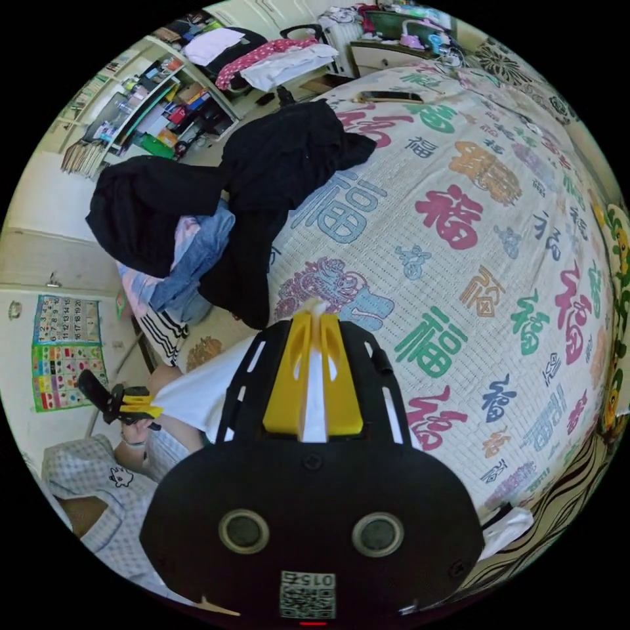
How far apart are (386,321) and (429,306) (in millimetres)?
62

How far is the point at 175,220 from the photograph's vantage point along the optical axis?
209 millimetres

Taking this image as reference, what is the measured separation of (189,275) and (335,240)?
23.8cm

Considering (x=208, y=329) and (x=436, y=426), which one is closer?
(x=436, y=426)

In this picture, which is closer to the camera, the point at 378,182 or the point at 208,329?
the point at 378,182

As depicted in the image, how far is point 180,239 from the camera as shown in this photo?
0.224m

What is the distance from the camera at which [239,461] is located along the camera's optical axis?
1.69 inches

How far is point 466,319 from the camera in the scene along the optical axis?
19.6 centimetres

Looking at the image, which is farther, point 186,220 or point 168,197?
point 186,220

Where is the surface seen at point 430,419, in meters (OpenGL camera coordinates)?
(0.162, -0.138, -0.205)

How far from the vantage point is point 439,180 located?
0.205m

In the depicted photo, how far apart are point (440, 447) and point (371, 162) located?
1.541 feet

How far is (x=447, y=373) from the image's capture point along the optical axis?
0.202 m

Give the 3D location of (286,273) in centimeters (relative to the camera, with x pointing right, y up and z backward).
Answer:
(-4.3, 7.3, -27.8)

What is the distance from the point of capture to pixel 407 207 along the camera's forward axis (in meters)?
0.223

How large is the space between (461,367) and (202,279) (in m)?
0.413

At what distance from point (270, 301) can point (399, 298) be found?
190mm

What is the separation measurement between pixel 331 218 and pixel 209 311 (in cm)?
28.1

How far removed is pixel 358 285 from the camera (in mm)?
245

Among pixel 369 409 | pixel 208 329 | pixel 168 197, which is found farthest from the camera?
pixel 208 329

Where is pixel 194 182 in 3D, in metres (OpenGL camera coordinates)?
(-0.165, 0.189, -0.179)

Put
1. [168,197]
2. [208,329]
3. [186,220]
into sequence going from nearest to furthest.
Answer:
[168,197]
[186,220]
[208,329]

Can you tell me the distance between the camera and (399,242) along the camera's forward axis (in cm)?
22.7
